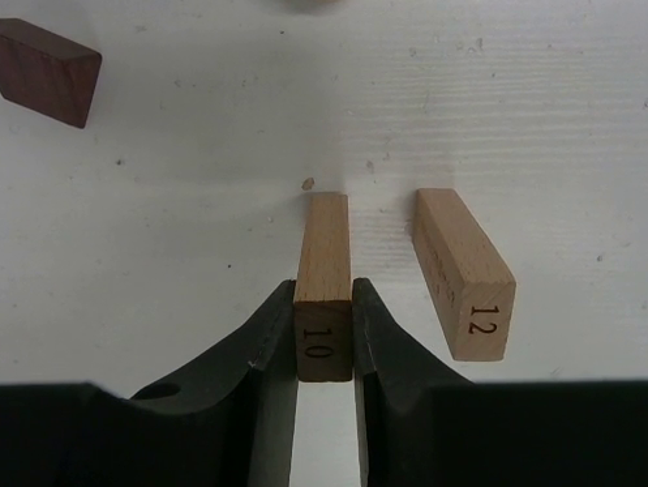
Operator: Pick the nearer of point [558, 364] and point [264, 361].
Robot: Point [264, 361]
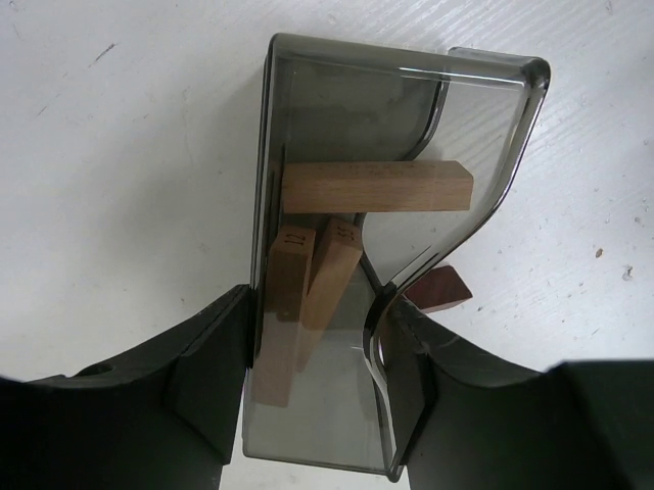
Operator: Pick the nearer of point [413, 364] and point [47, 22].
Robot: Point [413, 364]
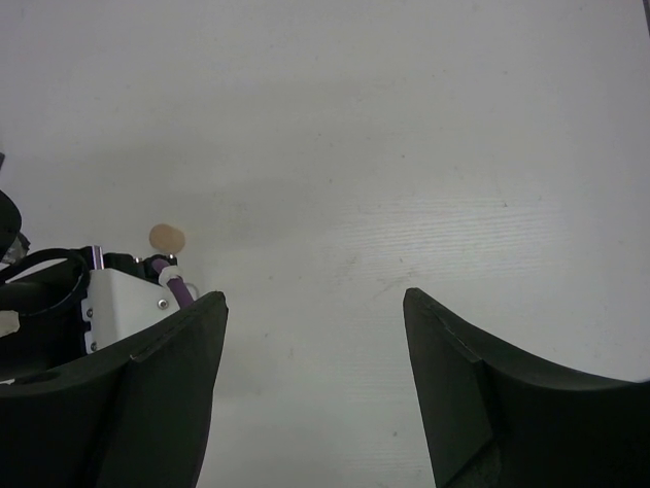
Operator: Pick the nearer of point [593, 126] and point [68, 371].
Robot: Point [68, 371]
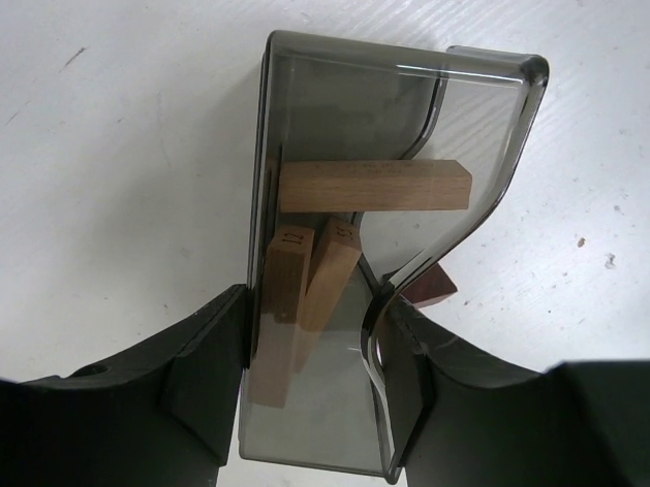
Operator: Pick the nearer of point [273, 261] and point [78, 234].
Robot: Point [273, 261]
